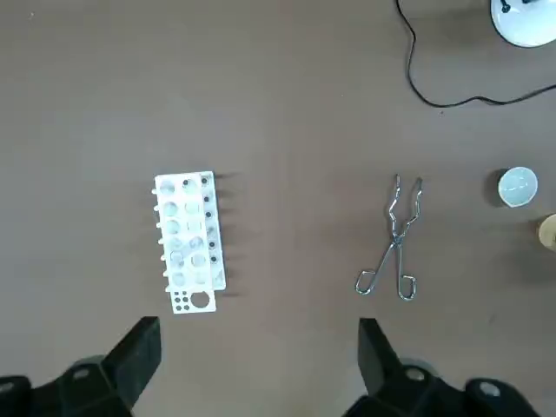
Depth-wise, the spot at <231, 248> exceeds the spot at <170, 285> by 8.4 centimetres.
